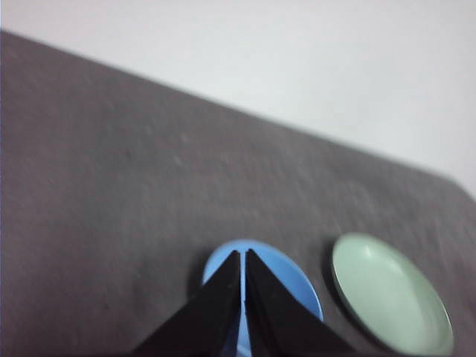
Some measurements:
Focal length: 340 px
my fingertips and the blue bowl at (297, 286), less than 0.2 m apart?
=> No.
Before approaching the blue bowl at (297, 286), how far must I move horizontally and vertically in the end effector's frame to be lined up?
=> 0.062 m to the right, 0.184 m down.
